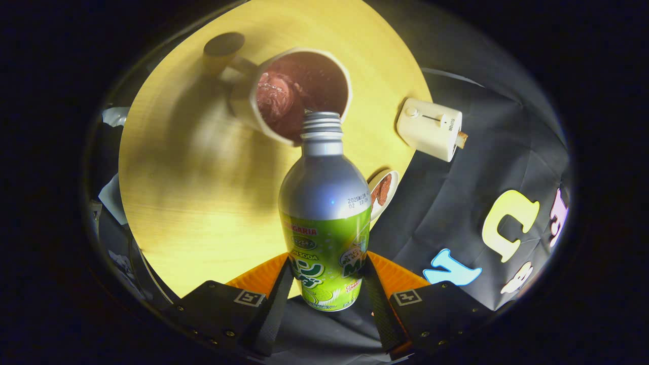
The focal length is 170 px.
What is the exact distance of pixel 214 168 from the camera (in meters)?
0.195

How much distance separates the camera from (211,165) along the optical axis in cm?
18.9

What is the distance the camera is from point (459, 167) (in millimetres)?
544

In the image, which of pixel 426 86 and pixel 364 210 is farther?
pixel 426 86

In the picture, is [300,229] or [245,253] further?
[245,253]

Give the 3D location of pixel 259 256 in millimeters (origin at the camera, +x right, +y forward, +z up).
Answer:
(-163, 337, -180)

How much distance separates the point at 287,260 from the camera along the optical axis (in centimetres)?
12.8

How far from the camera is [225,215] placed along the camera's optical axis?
0.240 m

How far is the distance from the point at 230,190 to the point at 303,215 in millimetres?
195

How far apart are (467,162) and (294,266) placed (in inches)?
30.17

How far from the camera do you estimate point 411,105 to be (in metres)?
0.342

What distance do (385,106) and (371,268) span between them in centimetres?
39.9

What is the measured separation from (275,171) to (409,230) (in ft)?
2.072

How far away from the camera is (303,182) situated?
9.3 cm

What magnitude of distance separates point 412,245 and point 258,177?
2.239 ft

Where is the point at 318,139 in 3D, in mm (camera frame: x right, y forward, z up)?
(-7, 95, 34)

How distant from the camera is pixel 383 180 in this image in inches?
18.21

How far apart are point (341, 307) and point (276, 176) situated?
24.0 cm

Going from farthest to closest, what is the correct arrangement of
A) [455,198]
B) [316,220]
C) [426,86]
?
[455,198] → [426,86] → [316,220]

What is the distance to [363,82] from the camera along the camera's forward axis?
0.890ft

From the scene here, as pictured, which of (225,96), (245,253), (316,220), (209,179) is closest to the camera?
(316,220)

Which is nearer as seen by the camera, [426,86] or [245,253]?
[245,253]

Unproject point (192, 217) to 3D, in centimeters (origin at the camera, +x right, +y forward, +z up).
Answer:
(-22.1, 19.8, -5.3)
